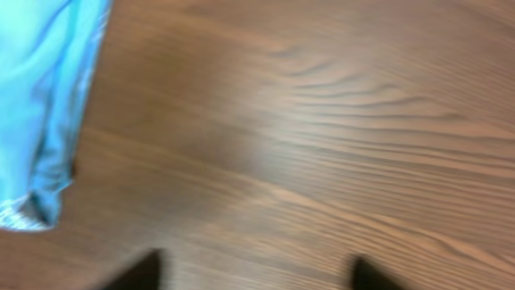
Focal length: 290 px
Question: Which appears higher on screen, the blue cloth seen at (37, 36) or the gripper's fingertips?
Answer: the blue cloth seen at (37, 36)

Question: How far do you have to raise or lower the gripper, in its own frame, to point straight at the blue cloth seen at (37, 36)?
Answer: up by 6.3 centimeters

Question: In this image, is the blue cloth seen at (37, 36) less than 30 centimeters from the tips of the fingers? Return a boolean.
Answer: true

